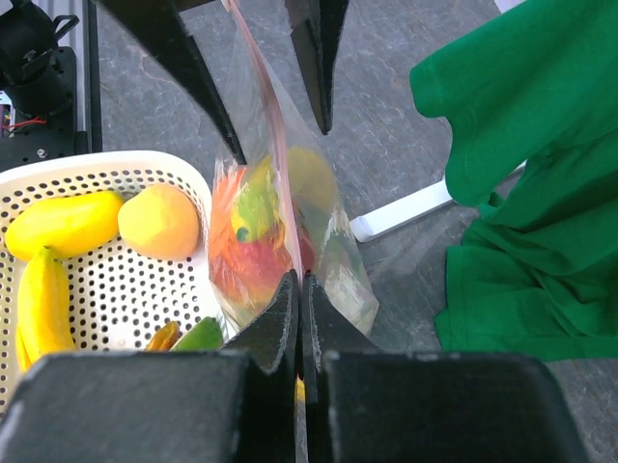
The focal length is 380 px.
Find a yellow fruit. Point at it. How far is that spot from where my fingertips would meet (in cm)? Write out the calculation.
Where the fingertips would meet: pixel (302, 285), depth ≈ 14.9 cm
Yellow fruit: pixel (75, 224), depth ≈ 38.6 cm
Ahead = object depth − fingertip depth = 38.6 − 14.9 = 23.7 cm
Right of the fingertips ≈ -23.7 cm
Down from the fingertips ≈ -2.9 cm
Distance = √(ahead² + right² + down²) = √(23.7² + (-23.7)² + (-2.9)²) = 33.6 cm
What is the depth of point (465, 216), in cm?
51.2
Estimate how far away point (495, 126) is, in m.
0.23
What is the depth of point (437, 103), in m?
0.26
